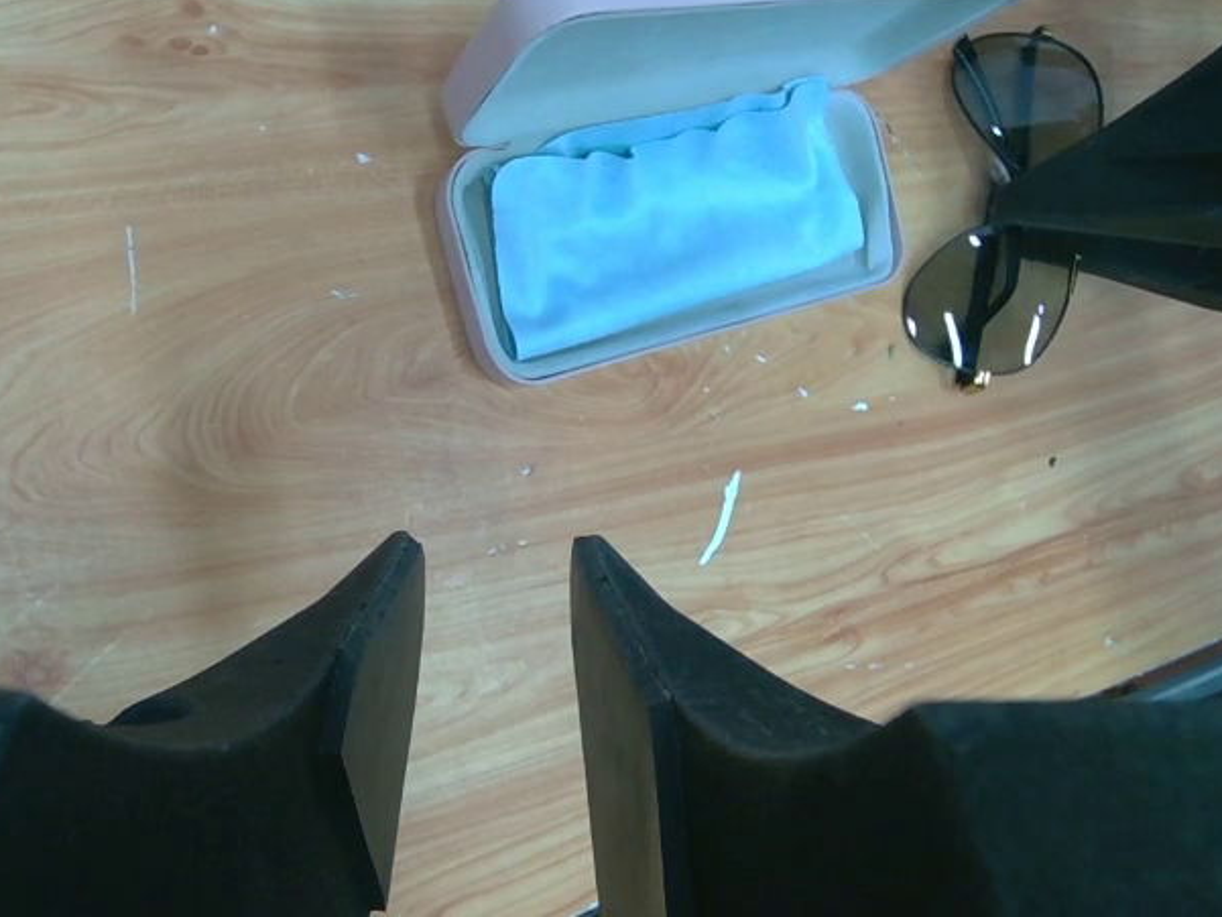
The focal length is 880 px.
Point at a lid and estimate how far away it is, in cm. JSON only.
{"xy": [765, 31], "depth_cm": 23.1}
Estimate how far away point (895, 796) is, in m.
0.035
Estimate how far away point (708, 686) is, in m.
0.083
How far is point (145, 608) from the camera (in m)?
0.227
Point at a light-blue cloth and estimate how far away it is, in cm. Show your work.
Location: (682, 206)
Edge pixels: (641, 118), (695, 305)
Apparent span = sqrt((695 - 641)^2 + (305 - 118)^2) = 195 px
Physical span: about 6.0 cm
Distance from the camera = focal length * physical span / apparent span = 880 * 6.0 / 195 = 27.1 cm
